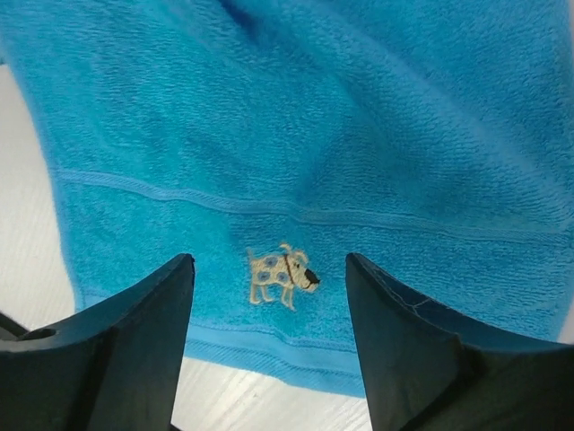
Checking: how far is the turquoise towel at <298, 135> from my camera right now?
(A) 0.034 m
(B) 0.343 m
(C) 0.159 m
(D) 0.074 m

C

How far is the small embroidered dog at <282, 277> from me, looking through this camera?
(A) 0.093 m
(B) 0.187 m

B

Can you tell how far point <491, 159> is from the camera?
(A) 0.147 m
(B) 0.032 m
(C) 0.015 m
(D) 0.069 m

A

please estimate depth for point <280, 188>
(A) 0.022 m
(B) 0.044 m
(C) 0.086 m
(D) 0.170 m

D

